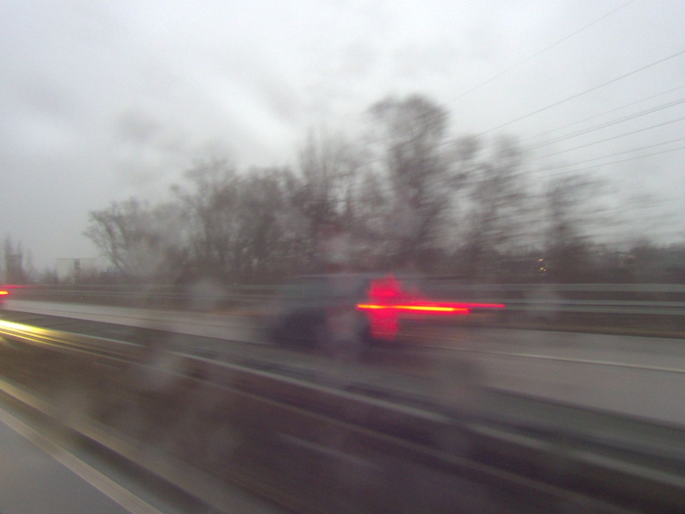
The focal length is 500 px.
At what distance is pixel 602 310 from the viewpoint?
1209cm

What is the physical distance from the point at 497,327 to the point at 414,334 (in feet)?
3.81

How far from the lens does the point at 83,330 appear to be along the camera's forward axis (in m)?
8.45

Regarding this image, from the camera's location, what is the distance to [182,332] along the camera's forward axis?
13937 mm

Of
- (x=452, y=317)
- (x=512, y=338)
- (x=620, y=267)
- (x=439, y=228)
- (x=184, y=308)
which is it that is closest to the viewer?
(x=512, y=338)

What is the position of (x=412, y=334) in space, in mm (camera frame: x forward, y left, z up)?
(6938, -995, -1074)

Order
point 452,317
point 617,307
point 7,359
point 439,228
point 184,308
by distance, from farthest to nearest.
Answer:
point 184,308, point 439,228, point 617,307, point 7,359, point 452,317

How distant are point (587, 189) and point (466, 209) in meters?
6.03

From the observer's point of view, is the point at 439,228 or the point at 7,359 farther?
the point at 439,228

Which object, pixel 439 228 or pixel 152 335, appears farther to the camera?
pixel 439 228

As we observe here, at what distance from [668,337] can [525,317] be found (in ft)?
20.4

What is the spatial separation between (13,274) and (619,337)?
248ft

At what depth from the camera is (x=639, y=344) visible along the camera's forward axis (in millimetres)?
11423

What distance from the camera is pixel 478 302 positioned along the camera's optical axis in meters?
6.48

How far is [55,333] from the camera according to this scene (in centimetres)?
834

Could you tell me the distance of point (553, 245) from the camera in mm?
17224

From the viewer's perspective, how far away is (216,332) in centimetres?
1370

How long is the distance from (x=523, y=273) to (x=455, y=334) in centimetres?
1138

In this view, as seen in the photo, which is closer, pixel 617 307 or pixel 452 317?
pixel 452 317

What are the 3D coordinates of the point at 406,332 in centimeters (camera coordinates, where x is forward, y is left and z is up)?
(711, -94, -106)

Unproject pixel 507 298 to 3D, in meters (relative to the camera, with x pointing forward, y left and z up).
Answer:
(6.45, -2.20, -0.54)

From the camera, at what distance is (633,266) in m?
14.5

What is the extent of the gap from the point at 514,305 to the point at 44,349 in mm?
8303
